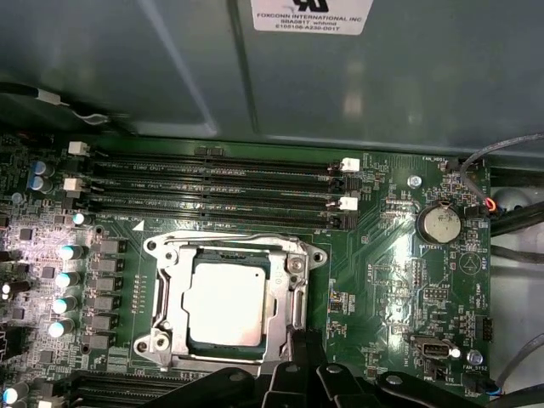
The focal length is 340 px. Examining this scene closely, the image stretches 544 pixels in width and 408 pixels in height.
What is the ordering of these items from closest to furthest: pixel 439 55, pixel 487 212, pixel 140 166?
1. pixel 439 55
2. pixel 487 212
3. pixel 140 166

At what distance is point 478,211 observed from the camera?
178mm

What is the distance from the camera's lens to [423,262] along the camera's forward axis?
18.7 centimetres

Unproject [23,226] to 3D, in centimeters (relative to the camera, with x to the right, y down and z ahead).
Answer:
(-14.4, 0.9, 19.4)

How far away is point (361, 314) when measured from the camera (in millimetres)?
184

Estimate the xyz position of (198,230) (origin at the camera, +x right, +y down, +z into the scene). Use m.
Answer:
(-0.041, 0.011, 0.190)

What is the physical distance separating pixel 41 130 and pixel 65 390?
146 mm

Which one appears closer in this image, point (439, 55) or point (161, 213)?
point (439, 55)

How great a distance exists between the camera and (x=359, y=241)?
18.9 cm

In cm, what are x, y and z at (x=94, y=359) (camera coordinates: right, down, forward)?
(-9.8, 8.3, 18.5)

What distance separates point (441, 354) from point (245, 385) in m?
0.12

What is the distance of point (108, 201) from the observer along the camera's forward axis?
193 millimetres

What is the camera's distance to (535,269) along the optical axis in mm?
200

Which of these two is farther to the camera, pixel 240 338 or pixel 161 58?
pixel 240 338

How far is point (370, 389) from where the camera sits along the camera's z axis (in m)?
0.10

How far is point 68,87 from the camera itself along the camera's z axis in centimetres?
14.9

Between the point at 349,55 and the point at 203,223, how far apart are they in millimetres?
120

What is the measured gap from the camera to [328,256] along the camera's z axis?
188 millimetres

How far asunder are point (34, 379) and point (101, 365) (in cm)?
3.8

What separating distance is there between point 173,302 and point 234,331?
36 millimetres

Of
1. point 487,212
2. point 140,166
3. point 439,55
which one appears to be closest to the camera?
point 439,55

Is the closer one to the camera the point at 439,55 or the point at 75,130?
the point at 439,55

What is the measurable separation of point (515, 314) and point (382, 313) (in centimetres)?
8.4
